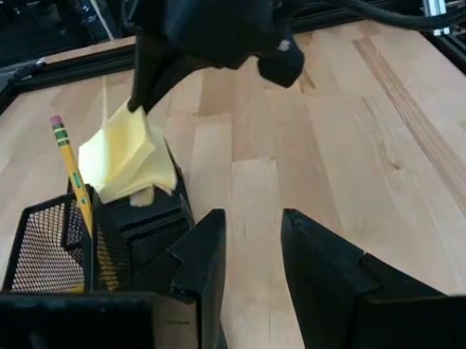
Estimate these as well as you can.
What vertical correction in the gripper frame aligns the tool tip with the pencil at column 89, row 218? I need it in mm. Go 54 mm down.
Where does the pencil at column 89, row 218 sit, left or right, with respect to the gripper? From what I can see, left.
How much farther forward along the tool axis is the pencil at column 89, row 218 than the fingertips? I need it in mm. 106 mm more.
